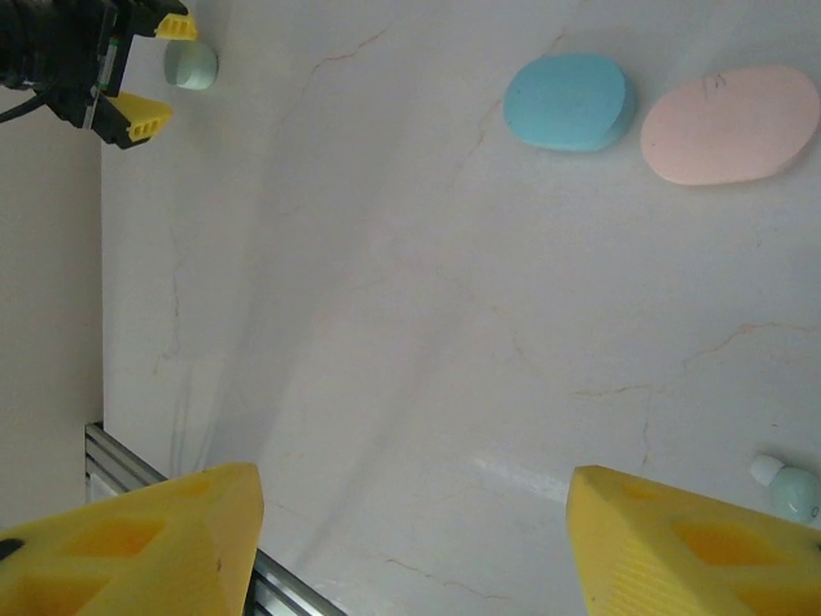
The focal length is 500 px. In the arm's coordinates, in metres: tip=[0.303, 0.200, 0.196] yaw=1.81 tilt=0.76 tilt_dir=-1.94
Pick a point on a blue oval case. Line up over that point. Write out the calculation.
Blue oval case: at (568, 103)
Where the gripper would land: (650, 363)
Gap right in the picture ≈ -0.032 m
Gap up in the picture ≈ 0.119 m
Picture right, in the arm's axes = (cos(yaw), sin(yaw)) = (cos(1.81), sin(1.81)) = (-0.237, 0.972)
Picture up, in the arm's axes = (-sin(yaw), cos(yaw)) = (-0.972, -0.237)
Move = gap right × picture right + gap up × picture up = -0.032 × (-0.237, 0.972) + 0.119 × (-0.972, -0.237) = (-0.108, -0.059) m
Target = tip + move = (0.303, 0.200) + (-0.108, -0.059) = (0.195, 0.141) m
Distance to move = √((-0.108)² + (-0.059)²) = 0.123 m
Lined up already (within 0.02 m)? 0.123 ≥ 0.02, so no
